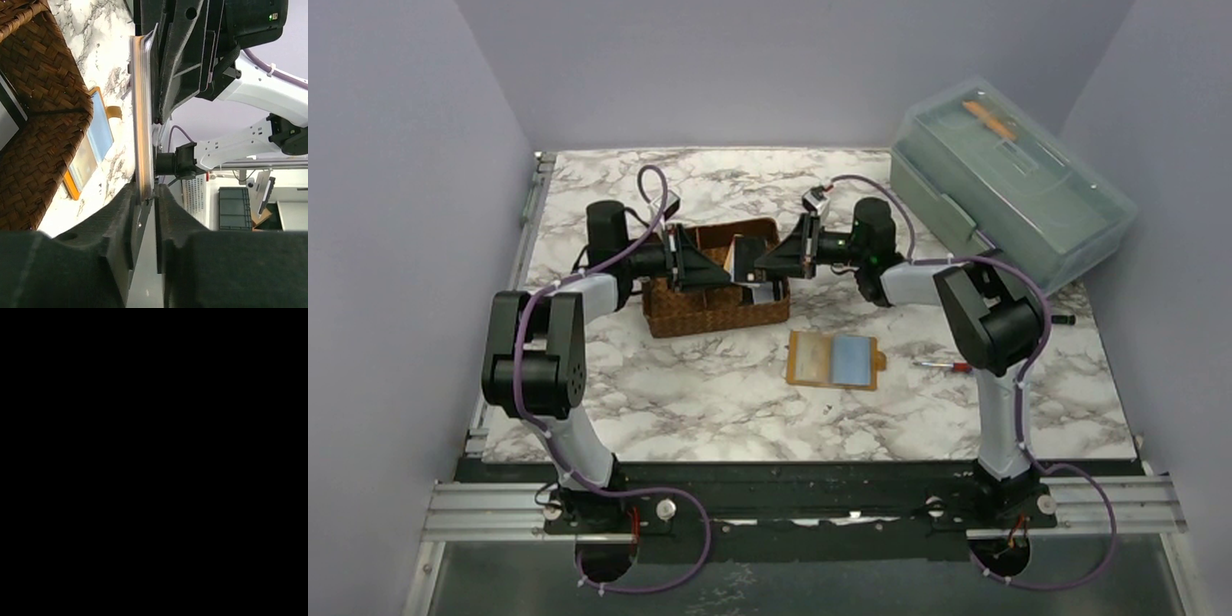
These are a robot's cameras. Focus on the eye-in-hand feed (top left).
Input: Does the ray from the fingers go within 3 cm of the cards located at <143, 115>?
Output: No.
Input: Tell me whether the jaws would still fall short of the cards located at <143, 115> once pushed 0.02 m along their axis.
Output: No.
